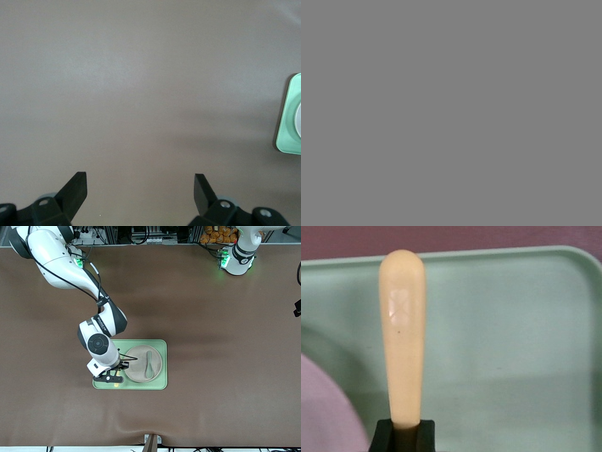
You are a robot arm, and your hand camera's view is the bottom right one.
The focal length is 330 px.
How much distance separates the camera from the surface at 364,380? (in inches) 8.5 inches
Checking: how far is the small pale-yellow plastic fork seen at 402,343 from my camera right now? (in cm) 12.0 centimetres
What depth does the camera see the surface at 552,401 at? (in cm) 23.0 centimetres
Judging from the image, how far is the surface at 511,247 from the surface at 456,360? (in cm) 8.2 centimetres
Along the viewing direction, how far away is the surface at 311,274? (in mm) 204 millimetres
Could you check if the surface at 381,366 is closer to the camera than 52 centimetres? yes
